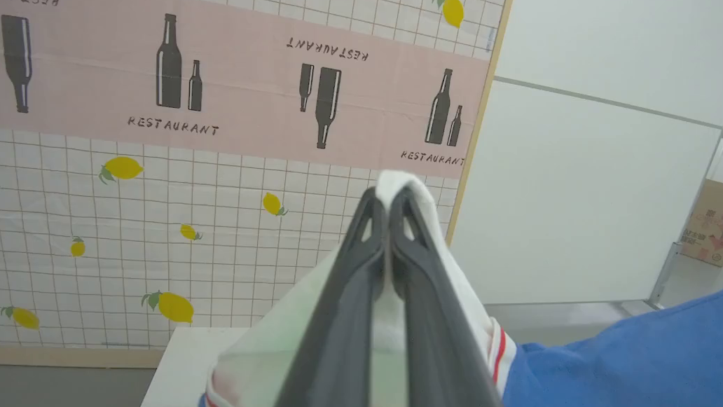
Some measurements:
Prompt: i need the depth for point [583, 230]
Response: 1265 mm.

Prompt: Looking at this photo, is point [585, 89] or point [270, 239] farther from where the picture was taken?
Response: Point [585, 89] is the farther one.

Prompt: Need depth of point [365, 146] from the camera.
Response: Close to 803 mm.

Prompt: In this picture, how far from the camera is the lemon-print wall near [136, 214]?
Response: 773 mm or so.

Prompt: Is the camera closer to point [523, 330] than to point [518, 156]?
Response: nope

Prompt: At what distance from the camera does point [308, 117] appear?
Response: Roughly 755 mm from the viewpoint.

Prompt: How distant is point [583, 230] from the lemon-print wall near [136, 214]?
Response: Best guess: 1429 mm.

